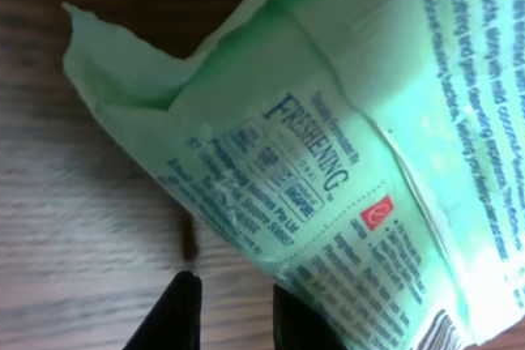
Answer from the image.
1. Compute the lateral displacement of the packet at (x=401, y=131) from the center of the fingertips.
Approximately 0.026 metres right.
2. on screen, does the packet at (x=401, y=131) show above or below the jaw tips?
The packet at (x=401, y=131) appears above the jaw tips in the photo.
